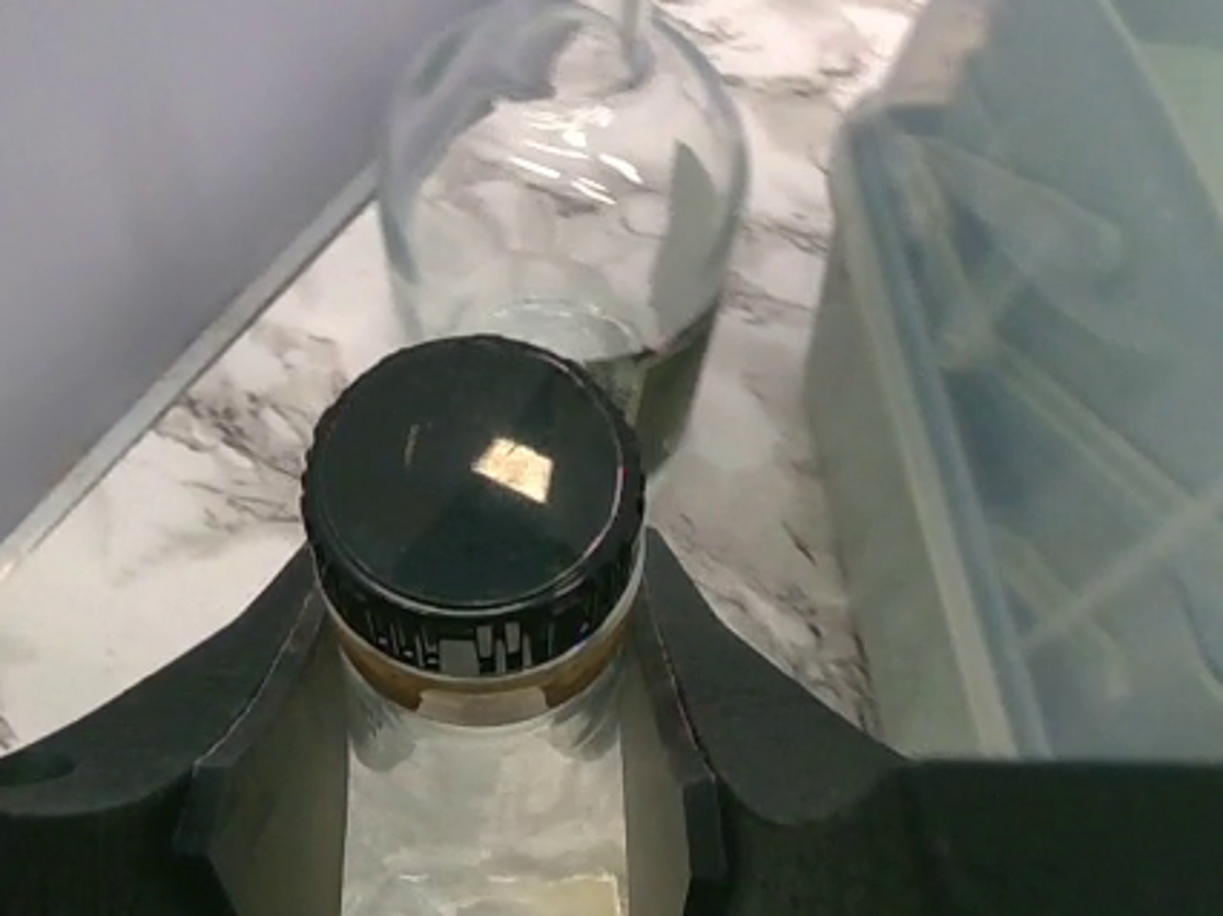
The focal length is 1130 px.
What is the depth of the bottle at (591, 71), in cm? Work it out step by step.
True size ≈ 7.1 cm
Edge pixels: (441, 34), (734, 107)
Size in the image = √((734 − 441)² + (107 − 34)²) = 302 px
Distance from the camera = focal length × true size ÷ size in the image = 1130 × 7.1 ÷ 302 = 26.6 cm
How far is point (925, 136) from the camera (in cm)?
27.5
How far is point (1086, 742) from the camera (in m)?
0.21
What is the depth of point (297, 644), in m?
0.10
